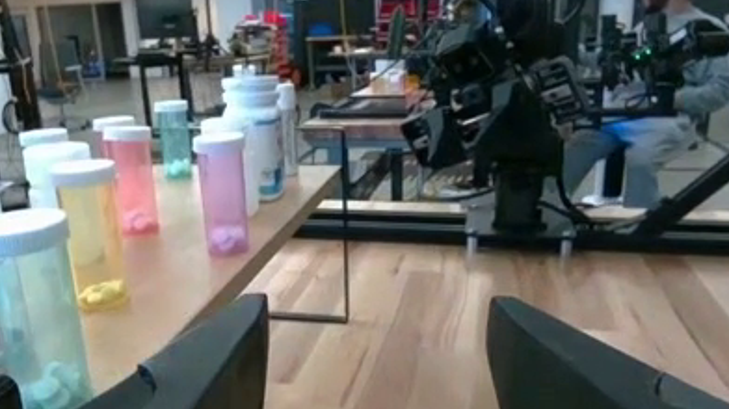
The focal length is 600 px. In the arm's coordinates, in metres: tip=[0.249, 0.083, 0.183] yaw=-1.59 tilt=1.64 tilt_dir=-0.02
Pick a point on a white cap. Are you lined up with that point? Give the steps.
White cap: pixel (15, 233)
Going straight down, the gripper lands: below the picture
Error right in the picture: about -0.096 m
Error up in the picture: about 0.055 m
Picture right, in the arm's axes = (cos(yaw), sin(yaw)) = (cos(-1.59), sin(-1.59)) = (-0.019, -1.000)
Picture up, in the arm's axes = (-sin(yaw), cos(yaw)) = (1.000, -0.019)
Move = error right * picture right + error up * picture up = -0.096 * (-0.019, -1.000) + 0.055 * (1.000, -0.019) = (0.057, 0.095) m
Goal = tip + move = (0.249, 0.083) + (0.057, 0.095) = (0.306, 0.178) m
Length of the move = sqrt(0.057^2 + 0.095^2) = 0.111 m
Lined up (within 0.02 m)? 0.111 >= 0.02, so no
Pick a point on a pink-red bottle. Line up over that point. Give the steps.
Pink-red bottle: pixel (222, 144)
Going straight down, the gripper lands: below the picture
Error right in the picture: about -0.066 m
Error up in the picture: about 0.200 m
Picture right, in the arm's axes = (cos(yaw), sin(yaw)) = (cos(-1.59), sin(-1.59)) = (-0.019, -1.000)
Picture up, in the arm's axes = (-sin(yaw), cos(yaw)) = (1.000, -0.019)
Move = error right * picture right + error up * picture up = -0.066 * (-0.019, -1.000) + 0.200 * (1.000, -0.019) = (0.201, 0.062) m
Goal = tip + move = (0.249, 0.083) + (0.201, 0.062) = (0.450, 0.145) m
Length of the move = sqrt(0.201^2 + 0.062^2) = 0.210 m
Lined up before the move (within 0.02 m)? 0.210 >= 0.02, so no
